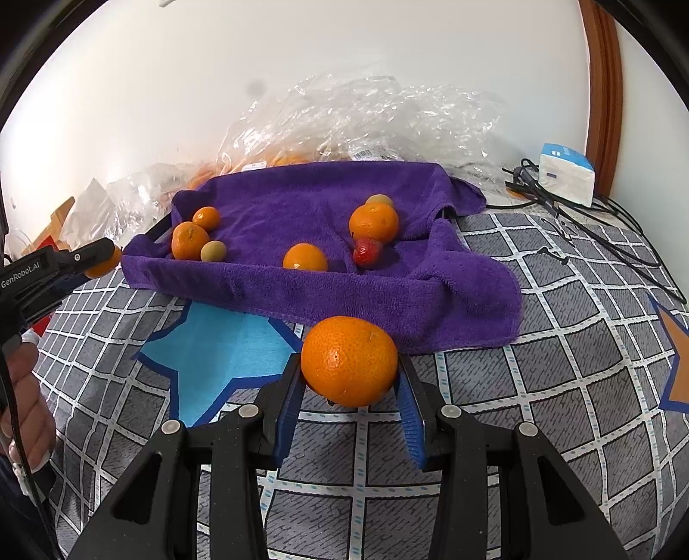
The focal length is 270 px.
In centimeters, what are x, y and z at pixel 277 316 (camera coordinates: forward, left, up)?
(17.2, 4.8, -1.6)

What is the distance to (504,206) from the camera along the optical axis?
246 millimetres

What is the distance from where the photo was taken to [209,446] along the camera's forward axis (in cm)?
6.2

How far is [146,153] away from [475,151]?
2.259 feet

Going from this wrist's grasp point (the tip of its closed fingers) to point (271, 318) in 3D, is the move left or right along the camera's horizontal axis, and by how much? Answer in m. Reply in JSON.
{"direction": "left", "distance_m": 0.054}

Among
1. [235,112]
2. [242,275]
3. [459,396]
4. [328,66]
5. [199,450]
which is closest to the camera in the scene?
[199,450]

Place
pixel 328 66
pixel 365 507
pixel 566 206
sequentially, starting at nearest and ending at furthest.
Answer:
1. pixel 365 507
2. pixel 566 206
3. pixel 328 66

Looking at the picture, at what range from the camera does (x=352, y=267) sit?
187 mm

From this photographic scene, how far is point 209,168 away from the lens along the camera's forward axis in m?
0.39

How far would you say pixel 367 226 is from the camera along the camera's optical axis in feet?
0.64

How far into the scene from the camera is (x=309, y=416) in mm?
124

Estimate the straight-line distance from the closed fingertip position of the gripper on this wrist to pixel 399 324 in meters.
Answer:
0.03

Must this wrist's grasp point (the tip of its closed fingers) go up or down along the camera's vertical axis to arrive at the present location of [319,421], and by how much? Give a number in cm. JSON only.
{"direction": "down", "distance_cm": 2.8}

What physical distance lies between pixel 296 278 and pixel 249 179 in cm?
25.7

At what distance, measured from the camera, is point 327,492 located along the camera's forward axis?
94mm

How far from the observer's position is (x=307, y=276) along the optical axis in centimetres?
14.6

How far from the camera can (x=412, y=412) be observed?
0.08 m

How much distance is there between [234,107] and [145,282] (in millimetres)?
370

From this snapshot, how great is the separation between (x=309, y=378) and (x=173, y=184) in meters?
0.42

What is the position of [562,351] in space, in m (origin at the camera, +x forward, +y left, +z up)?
(0.120, -0.129, -0.036)

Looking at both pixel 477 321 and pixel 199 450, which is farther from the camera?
pixel 477 321

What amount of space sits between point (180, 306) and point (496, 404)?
9.43 inches

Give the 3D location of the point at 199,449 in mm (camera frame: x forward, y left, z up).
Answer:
(61, 46, -48)

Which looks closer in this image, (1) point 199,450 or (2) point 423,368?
(1) point 199,450

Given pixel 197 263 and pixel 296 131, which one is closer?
pixel 197 263

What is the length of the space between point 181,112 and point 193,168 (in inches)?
6.45

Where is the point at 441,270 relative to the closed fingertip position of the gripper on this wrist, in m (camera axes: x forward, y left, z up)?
(0.003, -0.046, 0.048)
